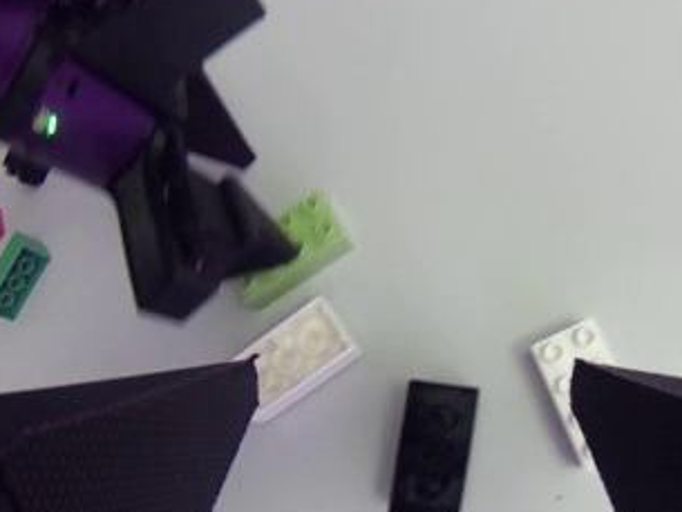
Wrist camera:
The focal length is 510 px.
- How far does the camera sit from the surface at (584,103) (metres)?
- 0.256 m
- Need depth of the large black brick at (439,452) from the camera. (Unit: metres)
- 0.206 m
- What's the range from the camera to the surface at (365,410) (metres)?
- 0.242 m
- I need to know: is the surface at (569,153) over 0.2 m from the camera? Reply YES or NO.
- YES
